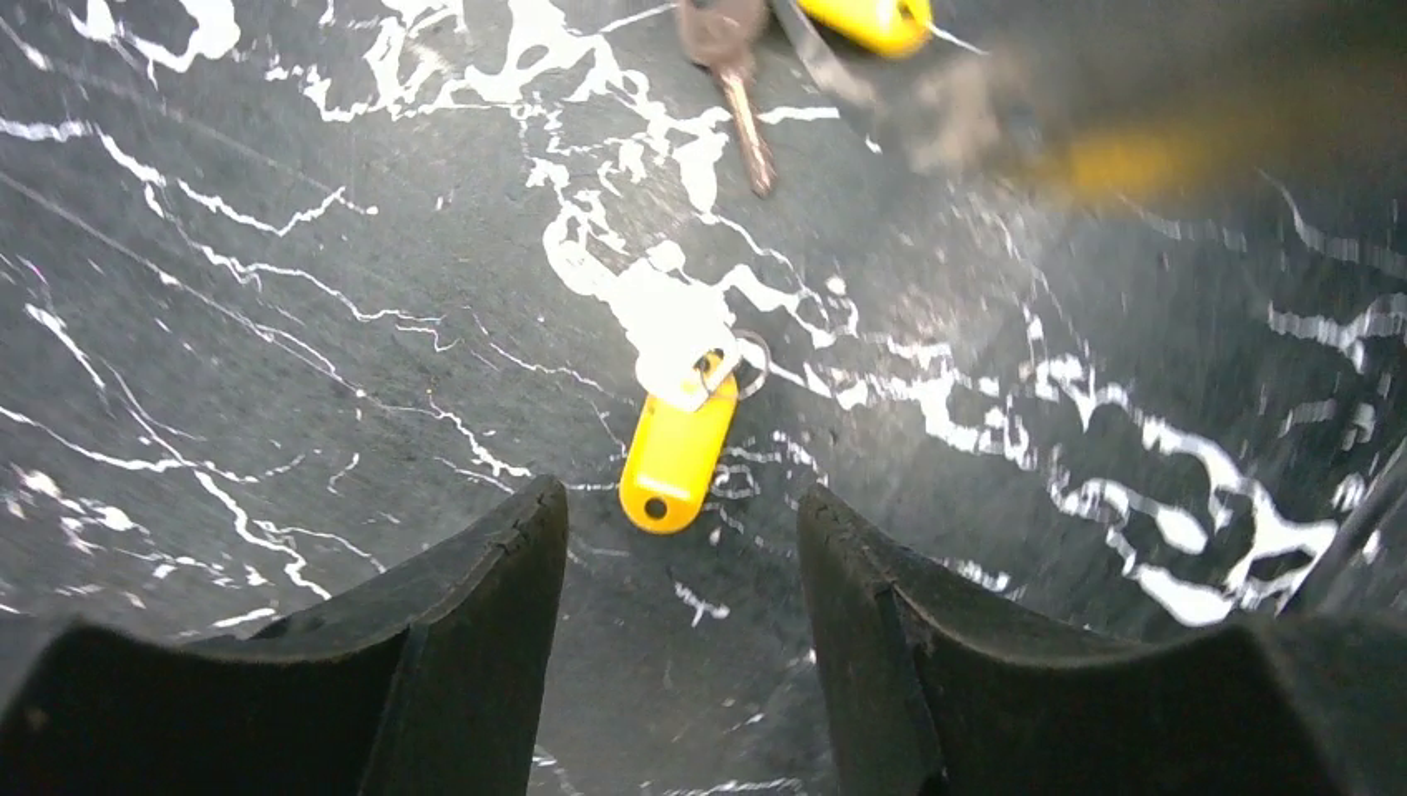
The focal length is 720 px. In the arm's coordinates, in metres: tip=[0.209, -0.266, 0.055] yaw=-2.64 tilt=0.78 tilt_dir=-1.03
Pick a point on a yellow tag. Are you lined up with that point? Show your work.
Yellow tag: at (676, 446)
Where the gripper would land if lowered vertically: (686, 460)
Gap right in the image ~ -0.003 m
Gap up in the image ~ 0.004 m
Image right, in the arm's axes = (cos(yaw), sin(yaw)) = (cos(-2.64), sin(-2.64)) = (-0.877, -0.481)
Image up, in the arm's axes = (-sin(yaw), cos(yaw)) = (0.481, -0.877)
Move = gap right * image right + gap up * image up = -0.003 * (-0.877, -0.481) + 0.004 * (0.481, -0.877) = (0.005, -0.002) m
Target = tip + move = (0.209, -0.266) + (0.005, -0.002) = (0.214, -0.268) m
Length of the move = sqrt(0.005**2 + (-0.002)**2) = 0.005 m
Lined up (within 0.02 m)? 0.005 < 0.02, so yes
